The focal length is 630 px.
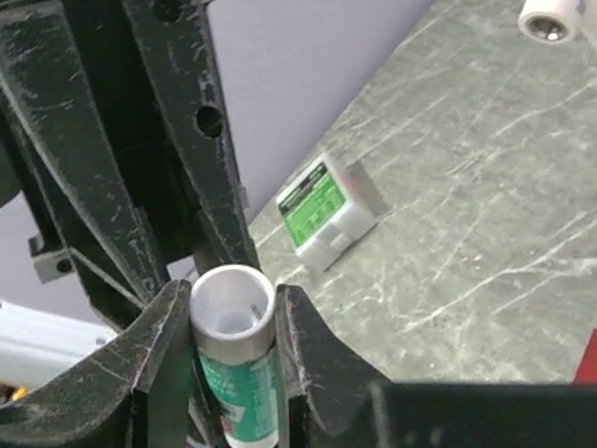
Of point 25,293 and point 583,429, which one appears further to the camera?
point 25,293

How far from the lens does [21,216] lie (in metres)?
0.732

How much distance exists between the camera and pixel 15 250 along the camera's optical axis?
751 mm

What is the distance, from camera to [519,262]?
21.03 inches

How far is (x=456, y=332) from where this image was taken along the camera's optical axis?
0.546 meters

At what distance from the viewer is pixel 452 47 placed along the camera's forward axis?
716 millimetres

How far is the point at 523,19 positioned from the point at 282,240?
1.351 feet

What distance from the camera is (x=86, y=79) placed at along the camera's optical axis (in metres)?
0.165

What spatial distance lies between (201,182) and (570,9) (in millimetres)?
340

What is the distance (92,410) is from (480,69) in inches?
25.97

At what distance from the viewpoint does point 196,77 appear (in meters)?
0.175

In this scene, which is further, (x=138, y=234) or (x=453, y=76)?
(x=453, y=76)

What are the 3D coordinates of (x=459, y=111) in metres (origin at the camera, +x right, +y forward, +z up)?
(0.166, 0.662, 0.117)

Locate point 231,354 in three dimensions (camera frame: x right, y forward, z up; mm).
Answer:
(-15, 136, -28)

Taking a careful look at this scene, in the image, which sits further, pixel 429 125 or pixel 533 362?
pixel 429 125

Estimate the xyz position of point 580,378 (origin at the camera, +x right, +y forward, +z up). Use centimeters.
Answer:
(19.9, 45.7, -10.9)

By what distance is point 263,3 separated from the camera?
72.1cm

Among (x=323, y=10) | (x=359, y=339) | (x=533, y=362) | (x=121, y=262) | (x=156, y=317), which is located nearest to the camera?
(x=156, y=317)

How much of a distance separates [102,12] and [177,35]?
0.071 ft

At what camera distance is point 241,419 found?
0.163 meters

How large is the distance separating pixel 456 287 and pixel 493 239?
5.3cm

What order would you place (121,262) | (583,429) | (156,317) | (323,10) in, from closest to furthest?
(583,429), (156,317), (121,262), (323,10)

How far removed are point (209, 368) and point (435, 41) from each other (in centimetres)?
67.0
